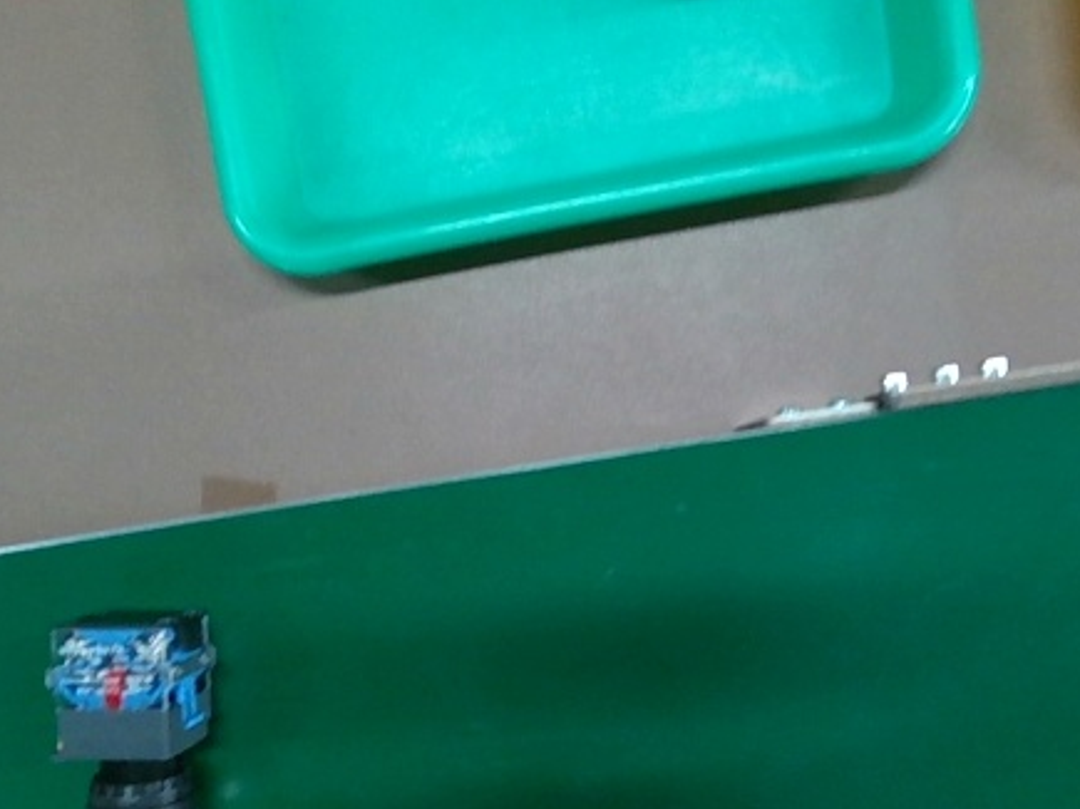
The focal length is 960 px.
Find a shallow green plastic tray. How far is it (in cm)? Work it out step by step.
Location: (418, 95)
Opposite edges: (207, 104), (969, 104)
Span in pixels = 969 − 207 = 762 px
Real span ≈ 25.1 cm
Depth = focal length × real span ÷ span in pixels = 960 × 25.1 ÷ 762 = 31.6 cm
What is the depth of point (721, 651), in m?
0.280
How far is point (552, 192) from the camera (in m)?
0.327
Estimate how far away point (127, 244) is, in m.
0.355
